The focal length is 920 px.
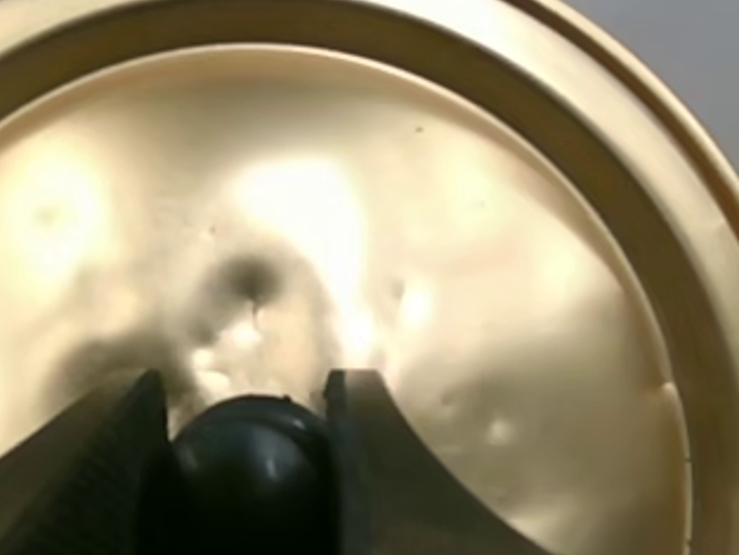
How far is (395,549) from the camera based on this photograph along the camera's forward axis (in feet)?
0.238

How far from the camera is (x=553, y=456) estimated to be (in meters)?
0.150

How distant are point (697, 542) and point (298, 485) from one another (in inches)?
2.82

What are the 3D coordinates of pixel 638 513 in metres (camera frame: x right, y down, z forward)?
(0.043, 0.037, 0.151)

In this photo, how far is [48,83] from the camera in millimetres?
148

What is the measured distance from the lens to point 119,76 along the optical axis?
0.494 feet

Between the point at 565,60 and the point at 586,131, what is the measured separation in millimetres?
12

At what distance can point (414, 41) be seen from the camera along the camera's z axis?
15.1cm

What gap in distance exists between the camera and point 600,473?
0.151 m

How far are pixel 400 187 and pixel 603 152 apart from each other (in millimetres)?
34

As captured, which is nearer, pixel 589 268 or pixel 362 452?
pixel 362 452

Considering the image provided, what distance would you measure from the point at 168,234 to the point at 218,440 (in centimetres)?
4.3

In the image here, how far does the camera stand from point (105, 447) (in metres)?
0.100

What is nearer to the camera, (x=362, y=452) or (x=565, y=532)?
(x=362, y=452)

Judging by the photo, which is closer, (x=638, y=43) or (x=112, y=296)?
(x=112, y=296)

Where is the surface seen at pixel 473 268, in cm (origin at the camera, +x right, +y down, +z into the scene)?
(1.7, -0.2, 15.3)

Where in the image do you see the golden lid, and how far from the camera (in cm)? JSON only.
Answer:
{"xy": [520, 230], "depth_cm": 15.5}

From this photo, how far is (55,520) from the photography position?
85mm
